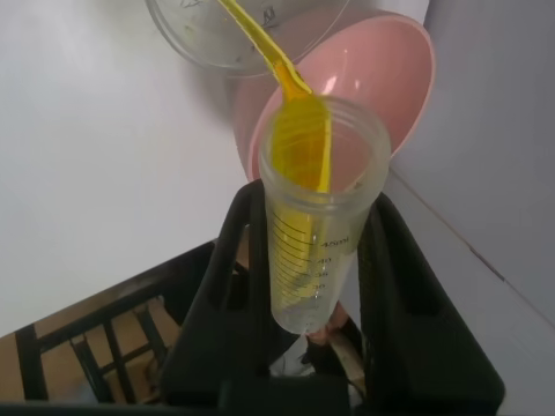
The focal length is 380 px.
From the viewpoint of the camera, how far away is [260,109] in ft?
0.682

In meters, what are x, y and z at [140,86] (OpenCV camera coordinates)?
(-0.086, -0.077, 0.237)

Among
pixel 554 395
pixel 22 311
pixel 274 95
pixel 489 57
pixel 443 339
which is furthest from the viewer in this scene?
pixel 554 395

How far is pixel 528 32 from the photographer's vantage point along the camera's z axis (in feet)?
0.847

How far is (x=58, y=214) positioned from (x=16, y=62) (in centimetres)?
11.4

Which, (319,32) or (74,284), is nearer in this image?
(319,32)

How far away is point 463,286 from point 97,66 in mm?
417

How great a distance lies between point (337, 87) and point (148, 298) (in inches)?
31.81

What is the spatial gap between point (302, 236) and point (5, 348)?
3.908 ft

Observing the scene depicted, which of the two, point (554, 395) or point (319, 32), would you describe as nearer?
point (319, 32)

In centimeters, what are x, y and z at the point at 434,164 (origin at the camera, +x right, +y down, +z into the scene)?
(16.6, -4.6, 39.7)

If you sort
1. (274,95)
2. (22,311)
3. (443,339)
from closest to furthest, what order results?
(443,339)
(274,95)
(22,311)

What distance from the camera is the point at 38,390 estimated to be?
786mm

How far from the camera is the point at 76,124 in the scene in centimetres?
23.3

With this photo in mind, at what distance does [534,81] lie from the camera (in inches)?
10.54

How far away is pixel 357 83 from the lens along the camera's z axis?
11.81 inches

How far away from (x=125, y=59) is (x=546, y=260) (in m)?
0.364

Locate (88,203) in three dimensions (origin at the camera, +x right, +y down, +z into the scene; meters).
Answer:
(-0.141, -0.003, 0.279)

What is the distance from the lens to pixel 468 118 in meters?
0.333

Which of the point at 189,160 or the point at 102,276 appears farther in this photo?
the point at 102,276

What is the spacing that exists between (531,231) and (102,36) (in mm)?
357

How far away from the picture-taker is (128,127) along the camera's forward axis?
0.252 metres

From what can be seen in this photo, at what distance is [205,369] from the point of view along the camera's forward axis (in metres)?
0.069
